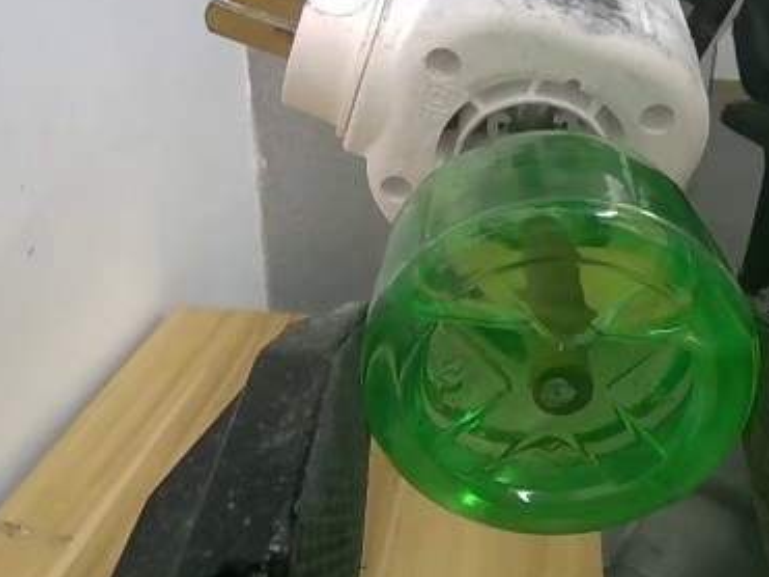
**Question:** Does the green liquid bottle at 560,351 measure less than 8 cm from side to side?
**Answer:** Yes

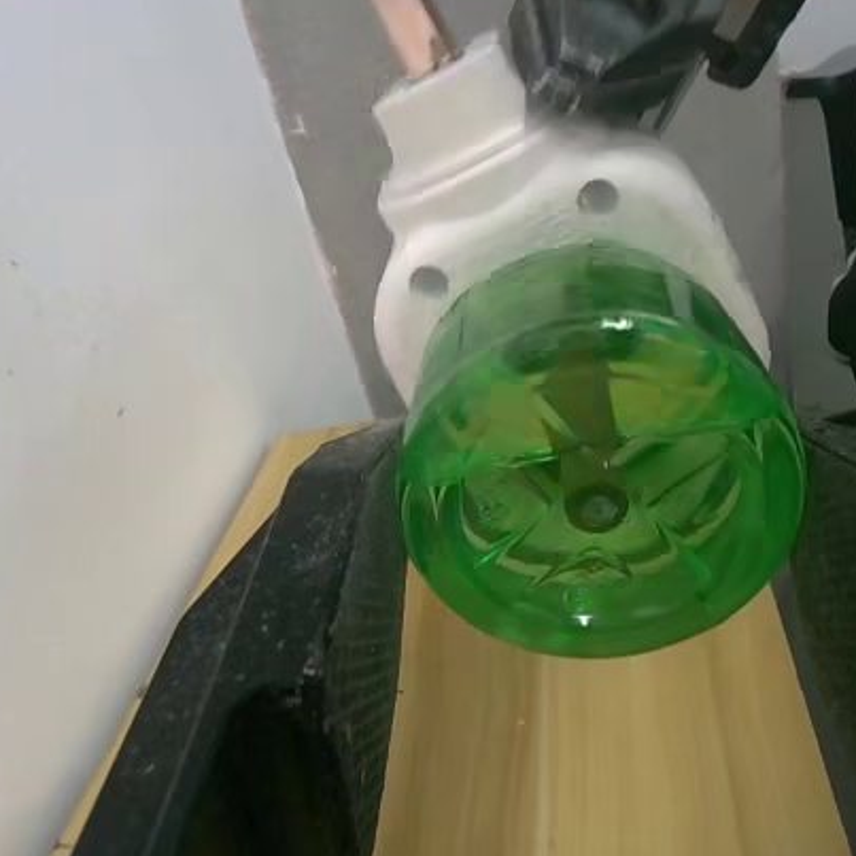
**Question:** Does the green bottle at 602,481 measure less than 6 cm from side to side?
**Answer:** Yes

